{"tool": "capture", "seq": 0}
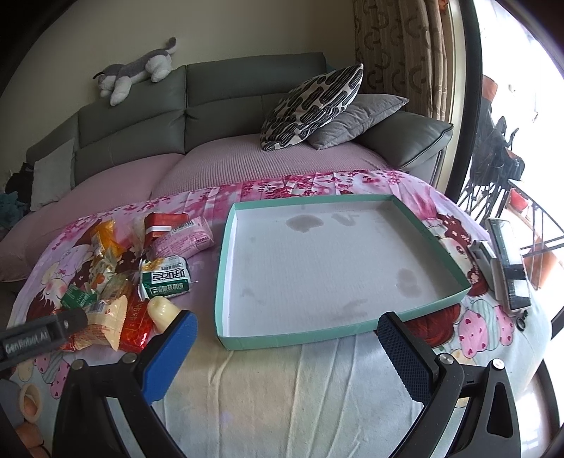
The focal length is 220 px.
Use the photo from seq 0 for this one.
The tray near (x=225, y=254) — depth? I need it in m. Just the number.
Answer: 0.269
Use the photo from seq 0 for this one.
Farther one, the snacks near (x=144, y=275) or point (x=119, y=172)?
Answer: point (x=119, y=172)
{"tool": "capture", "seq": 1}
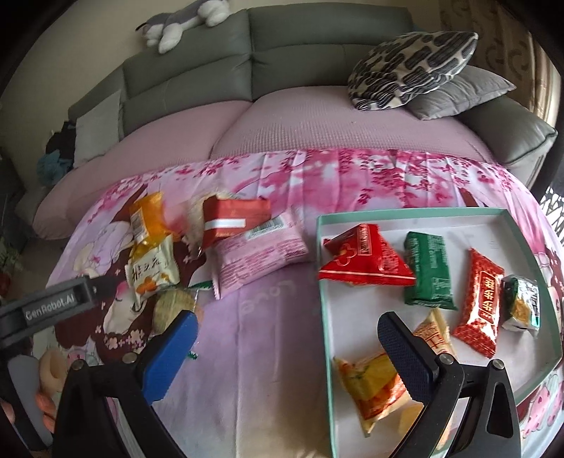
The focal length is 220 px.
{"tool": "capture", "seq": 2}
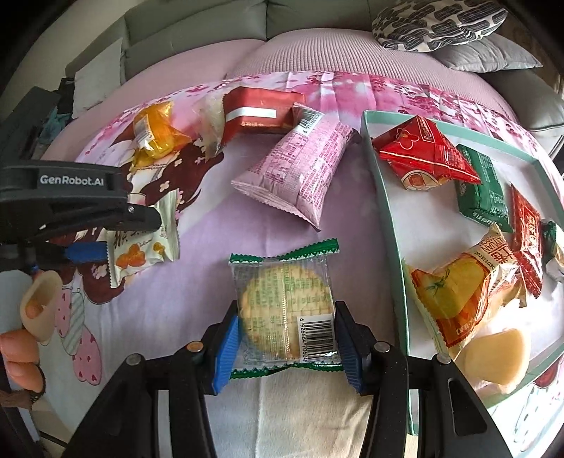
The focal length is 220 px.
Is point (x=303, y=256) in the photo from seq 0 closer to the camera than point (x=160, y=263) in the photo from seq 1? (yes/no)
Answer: No
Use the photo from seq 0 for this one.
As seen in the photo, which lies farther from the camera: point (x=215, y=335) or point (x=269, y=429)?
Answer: point (x=215, y=335)
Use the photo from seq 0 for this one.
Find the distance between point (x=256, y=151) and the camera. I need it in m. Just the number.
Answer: 0.607
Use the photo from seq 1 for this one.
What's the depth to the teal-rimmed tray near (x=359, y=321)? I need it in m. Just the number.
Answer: 0.171
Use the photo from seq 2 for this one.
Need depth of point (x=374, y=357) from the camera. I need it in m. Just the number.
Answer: 0.071
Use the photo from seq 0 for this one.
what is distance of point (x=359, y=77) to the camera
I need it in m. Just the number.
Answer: 0.453
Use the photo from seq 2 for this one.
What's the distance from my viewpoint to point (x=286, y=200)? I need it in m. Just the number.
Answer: 0.131
